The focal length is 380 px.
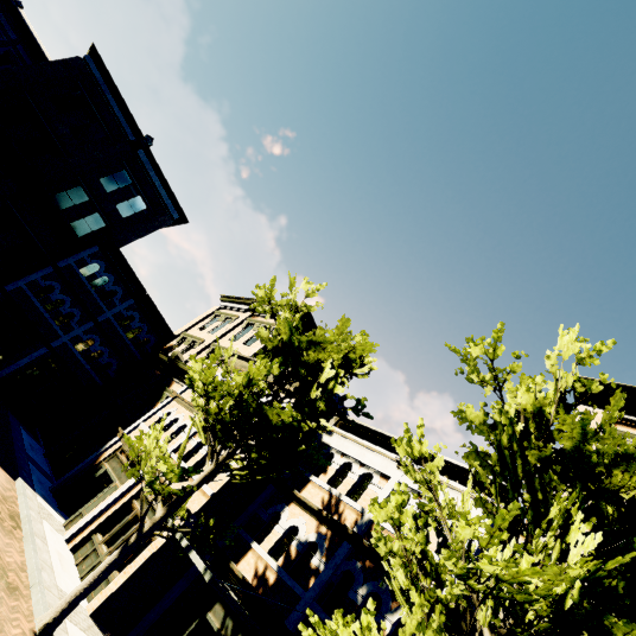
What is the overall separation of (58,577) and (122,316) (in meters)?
18.0

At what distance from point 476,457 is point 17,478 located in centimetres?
1602

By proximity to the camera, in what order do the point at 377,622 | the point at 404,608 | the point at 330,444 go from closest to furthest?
the point at 404,608 → the point at 377,622 → the point at 330,444

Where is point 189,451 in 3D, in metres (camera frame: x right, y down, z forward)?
(-5.16, 5.36, 15.70)

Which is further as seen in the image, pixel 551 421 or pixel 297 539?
pixel 297 539

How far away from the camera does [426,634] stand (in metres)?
5.52

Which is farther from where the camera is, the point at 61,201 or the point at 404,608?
the point at 61,201

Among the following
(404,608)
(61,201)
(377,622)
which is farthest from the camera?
(61,201)

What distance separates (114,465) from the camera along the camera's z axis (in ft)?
56.3

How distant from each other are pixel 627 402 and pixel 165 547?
50.7 ft

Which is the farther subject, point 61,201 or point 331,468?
point 61,201

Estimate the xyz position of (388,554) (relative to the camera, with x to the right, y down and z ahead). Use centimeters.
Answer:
(129, 429, 696)

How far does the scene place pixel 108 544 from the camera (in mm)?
13419

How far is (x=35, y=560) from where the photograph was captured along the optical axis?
10507mm

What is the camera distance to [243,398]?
985 cm

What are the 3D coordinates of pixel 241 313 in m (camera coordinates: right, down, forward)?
(-5.66, -0.34, 28.63)

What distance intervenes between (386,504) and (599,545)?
3328mm

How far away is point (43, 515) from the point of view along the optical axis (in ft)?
45.2

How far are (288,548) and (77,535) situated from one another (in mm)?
7743

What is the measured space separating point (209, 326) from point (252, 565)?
19045 millimetres

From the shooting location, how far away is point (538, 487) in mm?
6186

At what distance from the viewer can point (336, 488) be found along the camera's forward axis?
1359 cm

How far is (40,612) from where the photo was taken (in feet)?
29.3
